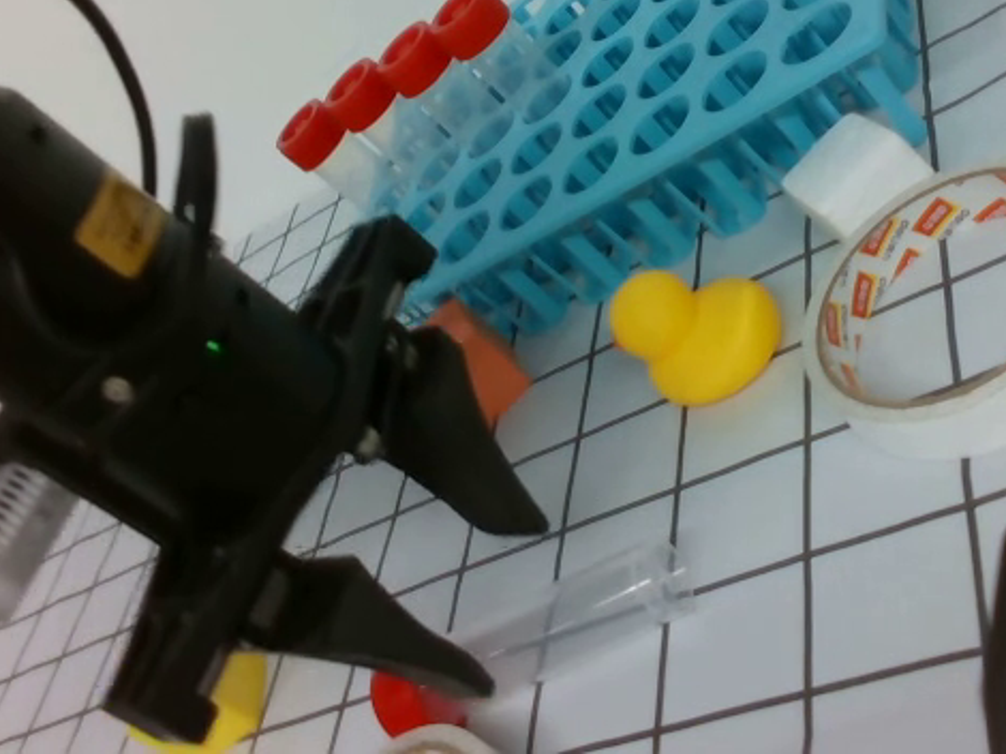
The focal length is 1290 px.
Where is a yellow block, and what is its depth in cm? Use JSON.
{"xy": [240, 690], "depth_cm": 47.6}
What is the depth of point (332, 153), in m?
0.56
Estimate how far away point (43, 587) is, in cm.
68.4
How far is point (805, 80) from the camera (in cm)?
40.8
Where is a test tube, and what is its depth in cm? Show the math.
Location: (474, 26)
Opposite edges: (471, 66), (515, 22)
Span in the image = sqrt((515 - 471)^2 + (66 - 22)^2) = 62 px
Real span: about 2.5 cm
Distance = focal length * real span / span in the image = 1290 * 2.5 / 62 = 52.0 cm
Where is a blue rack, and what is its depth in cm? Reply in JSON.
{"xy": [735, 20], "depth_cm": 46.6}
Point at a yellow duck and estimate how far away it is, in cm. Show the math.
Location: (707, 341)
Opposite edges: (612, 331), (776, 348)
Span in the image = sqrt((776 - 612)^2 + (348 - 331)^2) = 165 px
Real span: about 5.3 cm
Distance = focal length * real span / span in the image = 1290 * 5.3 / 165 = 41.4 cm
